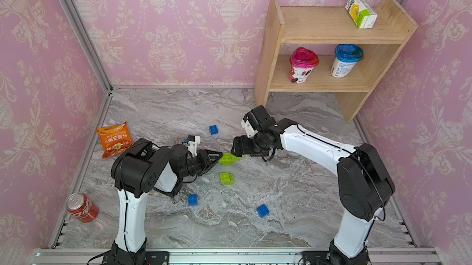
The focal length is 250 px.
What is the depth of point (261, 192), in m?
0.898
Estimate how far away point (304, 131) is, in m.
0.625
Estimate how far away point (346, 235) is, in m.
0.607
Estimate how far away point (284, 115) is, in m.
1.121
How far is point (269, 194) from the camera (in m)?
0.892
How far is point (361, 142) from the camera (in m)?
1.031
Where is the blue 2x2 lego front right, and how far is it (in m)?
(262, 211), 0.838 m
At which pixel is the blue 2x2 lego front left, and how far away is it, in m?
(193, 200), 0.862 m
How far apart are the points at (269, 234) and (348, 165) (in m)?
0.448
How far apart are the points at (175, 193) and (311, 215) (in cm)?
46.5
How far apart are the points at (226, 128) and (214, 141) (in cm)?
8.7
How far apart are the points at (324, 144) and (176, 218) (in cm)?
55.5
